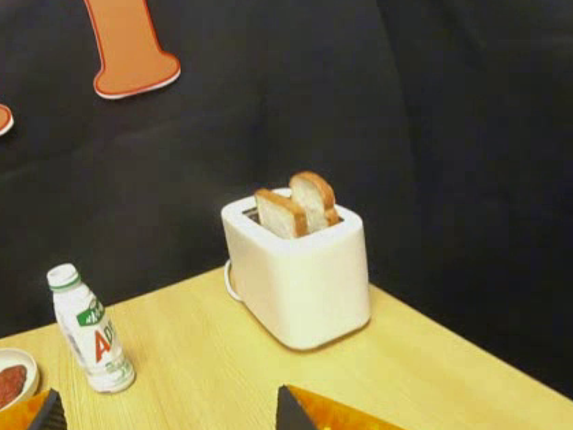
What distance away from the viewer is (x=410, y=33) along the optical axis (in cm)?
83.4

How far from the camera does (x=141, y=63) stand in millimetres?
680

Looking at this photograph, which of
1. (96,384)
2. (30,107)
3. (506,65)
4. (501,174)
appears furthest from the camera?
(501,174)

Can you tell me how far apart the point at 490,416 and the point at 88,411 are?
17.37 inches

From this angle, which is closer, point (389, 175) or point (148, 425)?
point (148, 425)

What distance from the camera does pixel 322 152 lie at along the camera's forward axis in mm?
882

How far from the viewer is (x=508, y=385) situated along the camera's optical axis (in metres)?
0.368

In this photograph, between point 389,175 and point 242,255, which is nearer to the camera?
point 242,255

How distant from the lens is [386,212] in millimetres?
990

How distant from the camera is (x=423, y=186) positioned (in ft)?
3.173

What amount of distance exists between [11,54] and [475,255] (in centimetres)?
100.8

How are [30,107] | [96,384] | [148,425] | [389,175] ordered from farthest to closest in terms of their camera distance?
[389,175] > [30,107] > [96,384] > [148,425]

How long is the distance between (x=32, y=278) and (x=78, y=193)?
0.213 m

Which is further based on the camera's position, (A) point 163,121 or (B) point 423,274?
(B) point 423,274

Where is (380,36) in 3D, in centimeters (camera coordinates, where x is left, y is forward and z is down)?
(-23.1, 88.5, -43.3)

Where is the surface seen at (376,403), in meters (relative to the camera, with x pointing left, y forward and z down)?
(-0.101, 0.395, 0.207)

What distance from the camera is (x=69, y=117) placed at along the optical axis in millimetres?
654

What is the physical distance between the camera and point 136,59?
67.4 centimetres

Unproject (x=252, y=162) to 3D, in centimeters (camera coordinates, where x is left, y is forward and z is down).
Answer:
(6.3, 82.1, -11.2)

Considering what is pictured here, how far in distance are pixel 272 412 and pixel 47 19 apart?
0.738m

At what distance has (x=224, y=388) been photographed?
45.9 cm

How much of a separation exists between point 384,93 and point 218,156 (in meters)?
0.412

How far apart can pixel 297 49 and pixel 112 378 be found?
715 millimetres
